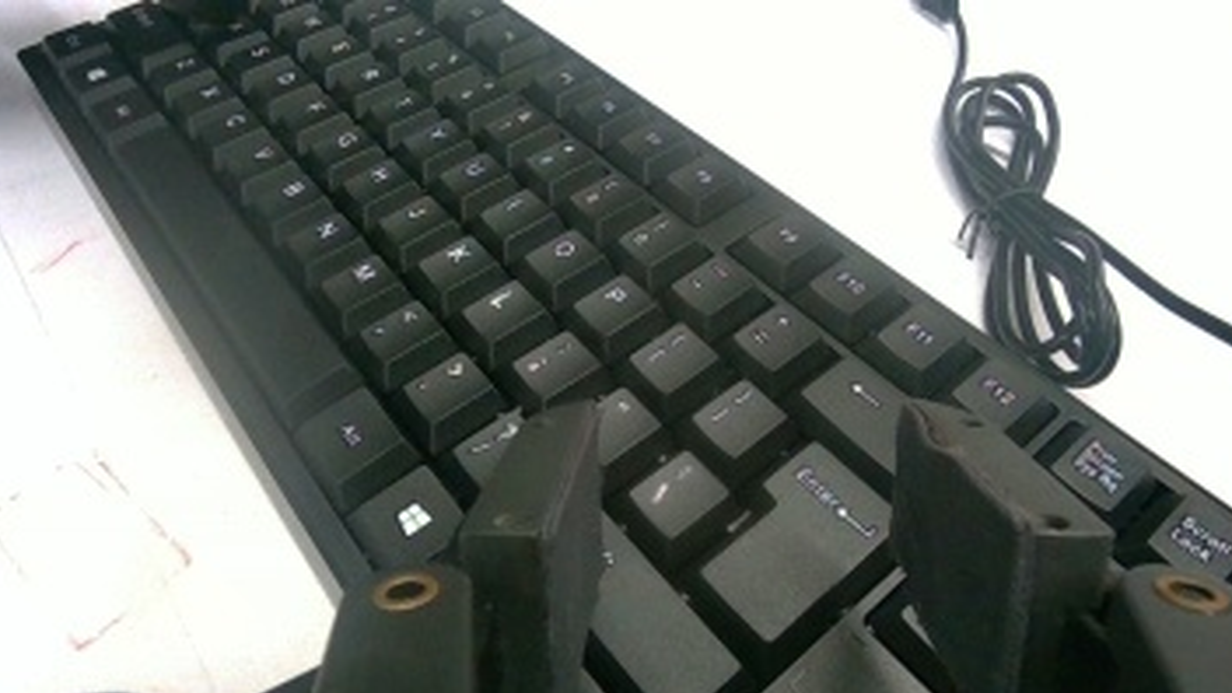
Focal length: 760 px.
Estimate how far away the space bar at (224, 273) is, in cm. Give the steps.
Physical size ≈ 1.5 cm
Edges: (201, 290), (259, 251)
Size in pixels = √((259 - 201)² + (290 - 251)²) = 70 px
Depth = focal length × physical size / size in pixels = 760 × 1.5 / 70 = 16.3 cm
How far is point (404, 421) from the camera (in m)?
0.151
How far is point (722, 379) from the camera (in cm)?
15.1
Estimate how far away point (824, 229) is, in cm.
17.4
